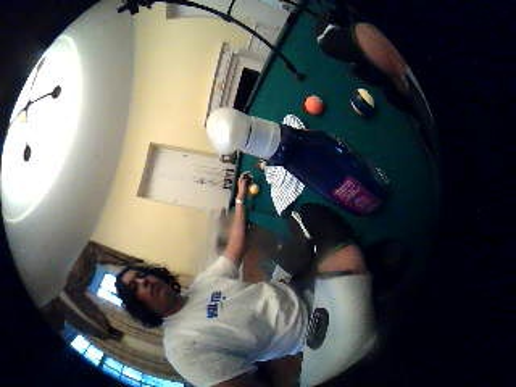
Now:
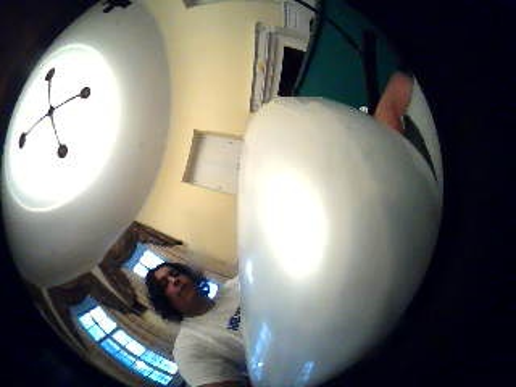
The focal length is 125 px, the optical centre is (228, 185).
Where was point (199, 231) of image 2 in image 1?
[158, 247]
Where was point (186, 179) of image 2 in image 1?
[140, 194]
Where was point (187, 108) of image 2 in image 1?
[145, 121]
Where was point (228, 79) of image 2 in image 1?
[187, 95]
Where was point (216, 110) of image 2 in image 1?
[173, 124]
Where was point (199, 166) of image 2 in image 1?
[154, 180]
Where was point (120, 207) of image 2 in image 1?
[73, 225]
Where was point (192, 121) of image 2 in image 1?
[149, 134]
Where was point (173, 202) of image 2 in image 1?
[128, 218]
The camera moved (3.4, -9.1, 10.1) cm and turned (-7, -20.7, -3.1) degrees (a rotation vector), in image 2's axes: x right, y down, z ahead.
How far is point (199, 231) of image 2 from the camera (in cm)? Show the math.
Match in image 1: (158, 247)
Lens distortion: too large to triangulate
Depth by eye ≈ 267.1 cm
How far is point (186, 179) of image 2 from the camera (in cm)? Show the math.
Match in image 1: (140, 194)
Lens distortion: too large to triangulate
Depth by eye ≈ 334.3 cm
